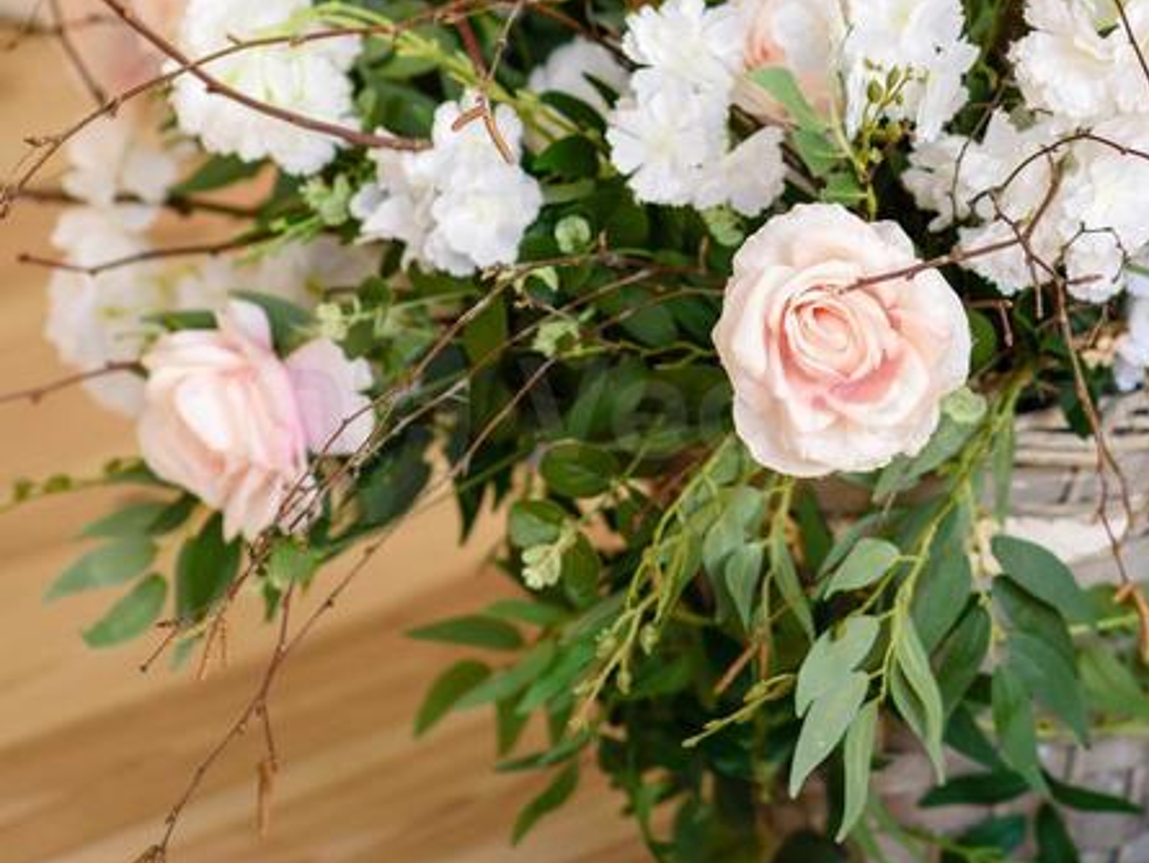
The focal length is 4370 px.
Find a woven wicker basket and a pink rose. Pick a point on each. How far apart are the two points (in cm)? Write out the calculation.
Woven wicker basket: at (1114, 763), depth ≈ 160.4 cm
Pink rose: at (837, 342), depth ≈ 134.4 cm
Offset in the image plane ≈ 21.0 cm
Depth offset = 160.4 − 134.4 = 26.0 cm
Distance = √(offset in the image plane² + depth offset²) = √(21.0² + 26.0²) = 33.4 cm
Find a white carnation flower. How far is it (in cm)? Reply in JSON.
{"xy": [262, 50], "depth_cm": 148.9}
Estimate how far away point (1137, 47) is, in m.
1.369
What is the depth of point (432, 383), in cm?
152.2
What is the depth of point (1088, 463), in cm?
151.2
